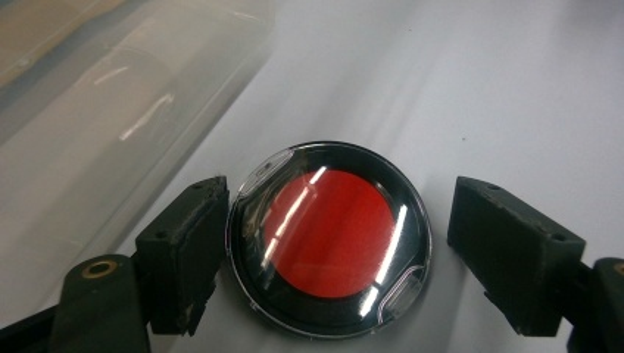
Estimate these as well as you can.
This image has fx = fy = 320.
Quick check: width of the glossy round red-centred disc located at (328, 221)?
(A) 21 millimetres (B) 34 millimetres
(B) 34 millimetres
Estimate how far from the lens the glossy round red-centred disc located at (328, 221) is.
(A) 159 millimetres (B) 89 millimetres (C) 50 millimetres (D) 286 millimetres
(B) 89 millimetres
